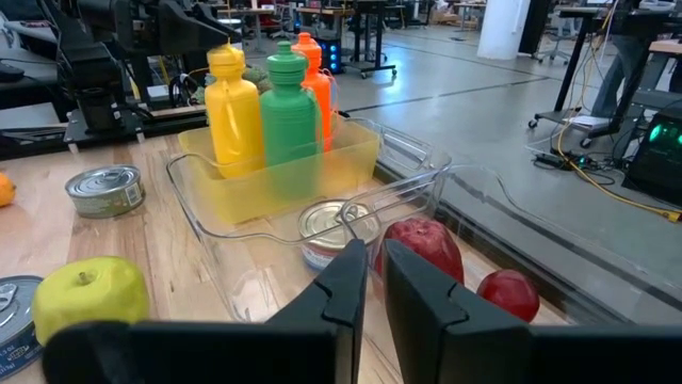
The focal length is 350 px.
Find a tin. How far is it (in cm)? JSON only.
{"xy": [321, 218], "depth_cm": 36.5}
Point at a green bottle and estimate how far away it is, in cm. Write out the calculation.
Position in the image: (290, 110)
Edges: (284, 41), (294, 159)
Apparent size = sqrt((294 - 284)^2 + (159 - 41)^2) = 118 px
Real size ≈ 14.2 cm
Depth = focal length * real size / apparent size = 350 * 14.2 / 118 = 42.1 cm
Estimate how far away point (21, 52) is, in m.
1.033
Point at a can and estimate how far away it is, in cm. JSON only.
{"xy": [104, 190], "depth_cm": 43.1}
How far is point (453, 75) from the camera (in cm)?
500.4
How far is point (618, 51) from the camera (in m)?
2.556
